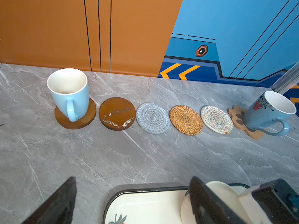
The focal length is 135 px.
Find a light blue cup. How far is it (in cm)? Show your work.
Location: (68, 94)
Edge pixels: (54, 101), (88, 86)
Apparent span = √((88 − 54)² + (101 − 86)²) = 37 px
Real span ≈ 7.6 cm
Depth = focal length × real span / apparent span = 135 × 7.6 / 37 = 27.7 cm
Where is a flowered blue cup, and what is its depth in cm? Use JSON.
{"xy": [267, 112], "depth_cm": 37.9}
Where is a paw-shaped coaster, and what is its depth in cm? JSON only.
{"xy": [238, 117], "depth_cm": 46.6}
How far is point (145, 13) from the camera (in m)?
0.41
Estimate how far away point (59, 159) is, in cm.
30.8
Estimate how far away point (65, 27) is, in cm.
42.1
